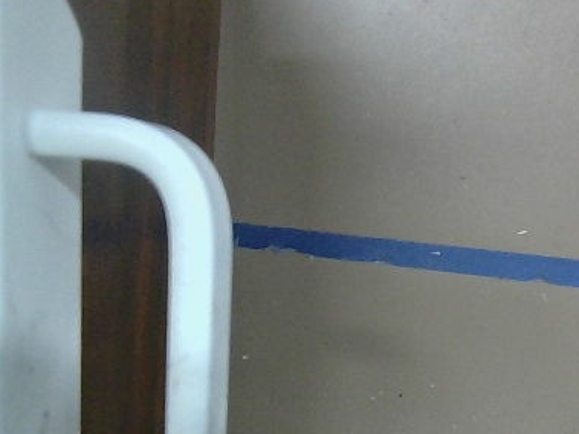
<question>how far apart the point at (202,61) and the point at (411,75)
[1] 4.7 centimetres [2] 7.5 centimetres [3] 19.0 centimetres [4] 11.9 centimetres</question>
<answer>[2]</answer>
<question>The point at (260,407) further away than the point at (45,214)?
[1] Yes [2] No</question>
<answer>[1]</answer>
<question>What's the depth to the point at (188,77)?
[1] 65.4 centimetres [2] 40.1 centimetres [3] 24.6 centimetres [4] 15.1 centimetres</question>
<answer>[3]</answer>
<question>What distance is the point at (202,61) from the camera at?
[1] 90.3 centimetres [2] 26.0 centimetres [3] 48.5 centimetres [4] 168.0 centimetres</question>
<answer>[2]</answer>
<question>Tell me how far into the scene the point at (84,51) sits, measured from the camera.
[1] 7.5 centimetres [2] 17.1 centimetres [3] 11.4 centimetres [4] 5.0 centimetres</question>
<answer>[2]</answer>
<question>The point at (248,138) closer than 14 centimetres to the lens?
[1] No [2] Yes</question>
<answer>[1]</answer>
<question>Length of the straight line joining the point at (84,51) and the point at (260,407)?
[1] 16.0 centimetres [2] 7.4 centimetres</question>
<answer>[1]</answer>
<question>What's the distance from my viewpoint to the point at (411,75)?
[1] 50.2 centimetres [2] 193.2 centimetres [3] 25.6 centimetres [4] 98.5 centimetres</question>
<answer>[3]</answer>
